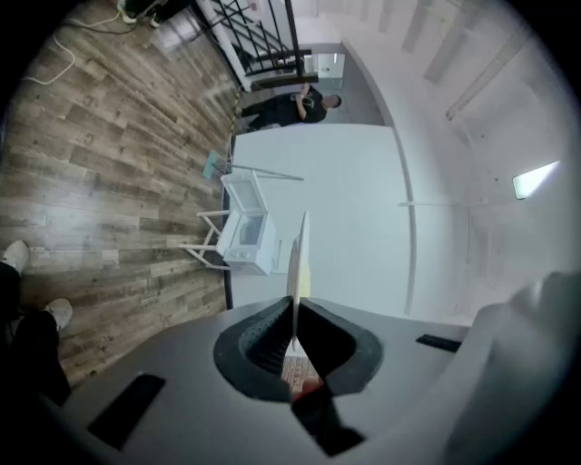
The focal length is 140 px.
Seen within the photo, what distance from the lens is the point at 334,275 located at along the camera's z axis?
1287 millimetres

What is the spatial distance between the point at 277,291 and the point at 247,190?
3.358 feet

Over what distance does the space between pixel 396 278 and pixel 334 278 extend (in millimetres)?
677

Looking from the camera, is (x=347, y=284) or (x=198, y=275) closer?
(x=198, y=275)

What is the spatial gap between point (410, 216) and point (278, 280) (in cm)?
156.7

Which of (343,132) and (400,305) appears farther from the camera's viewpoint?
(343,132)

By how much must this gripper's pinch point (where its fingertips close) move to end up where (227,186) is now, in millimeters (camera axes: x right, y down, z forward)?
(-451, -362, 759)

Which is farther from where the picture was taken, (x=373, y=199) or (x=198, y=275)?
(x=373, y=199)

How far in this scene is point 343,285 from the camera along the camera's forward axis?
126.8cm

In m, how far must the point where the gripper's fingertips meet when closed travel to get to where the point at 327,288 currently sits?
1.334

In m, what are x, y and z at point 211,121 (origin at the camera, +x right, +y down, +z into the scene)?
(-0.882, -1.218, 1.143)

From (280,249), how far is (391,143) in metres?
1.776

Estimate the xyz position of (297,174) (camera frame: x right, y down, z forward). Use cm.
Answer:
(5.8, -60.1, 139.2)

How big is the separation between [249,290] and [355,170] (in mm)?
1719

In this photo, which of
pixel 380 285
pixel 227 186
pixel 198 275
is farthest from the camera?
pixel 380 285

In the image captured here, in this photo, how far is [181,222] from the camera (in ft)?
3.031

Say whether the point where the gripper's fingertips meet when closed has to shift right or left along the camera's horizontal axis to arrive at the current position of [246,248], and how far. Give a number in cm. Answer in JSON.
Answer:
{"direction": "left", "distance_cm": 30.4}

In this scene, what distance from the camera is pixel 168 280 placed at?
76.9cm

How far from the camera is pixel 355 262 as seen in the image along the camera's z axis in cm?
126.5

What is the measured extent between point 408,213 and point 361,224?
0.579 meters

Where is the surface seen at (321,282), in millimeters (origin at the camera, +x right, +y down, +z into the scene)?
(299, 516, 1300)

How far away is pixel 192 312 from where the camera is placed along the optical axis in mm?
935

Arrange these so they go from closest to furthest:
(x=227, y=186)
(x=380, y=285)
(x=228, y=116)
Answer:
(x=227, y=186) → (x=380, y=285) → (x=228, y=116)

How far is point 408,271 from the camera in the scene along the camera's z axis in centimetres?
117.4

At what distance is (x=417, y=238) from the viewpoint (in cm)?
113.2

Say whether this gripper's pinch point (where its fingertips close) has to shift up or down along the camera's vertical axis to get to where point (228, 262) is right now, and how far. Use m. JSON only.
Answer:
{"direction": "down", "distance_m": 0.156}

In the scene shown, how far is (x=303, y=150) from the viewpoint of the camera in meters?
1.397
